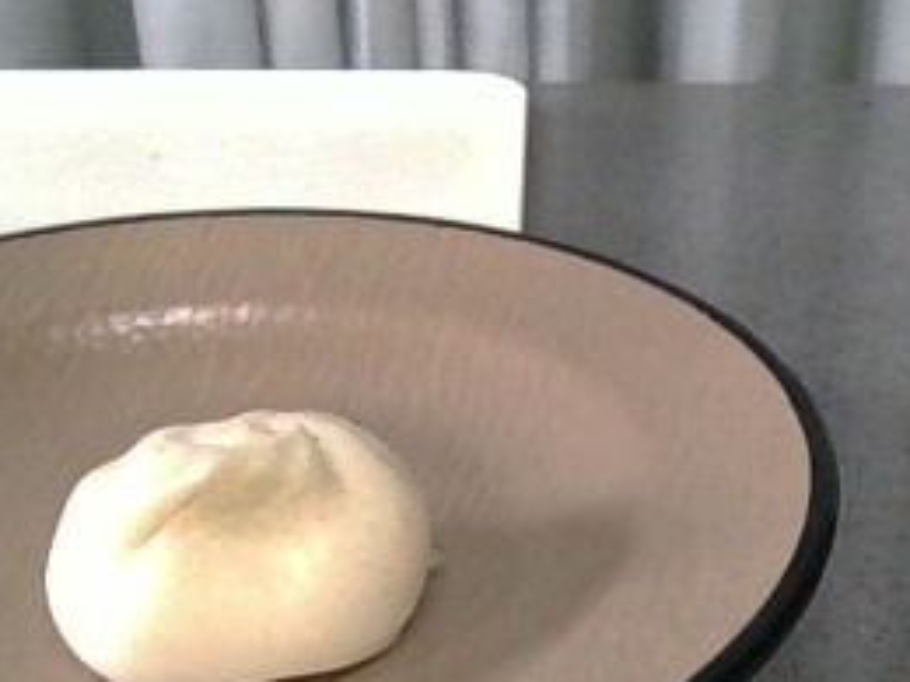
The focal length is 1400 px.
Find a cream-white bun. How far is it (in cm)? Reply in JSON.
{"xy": [250, 547], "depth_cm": 20.9}
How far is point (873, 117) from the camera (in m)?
0.608
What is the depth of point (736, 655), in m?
0.182
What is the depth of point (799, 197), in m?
0.513
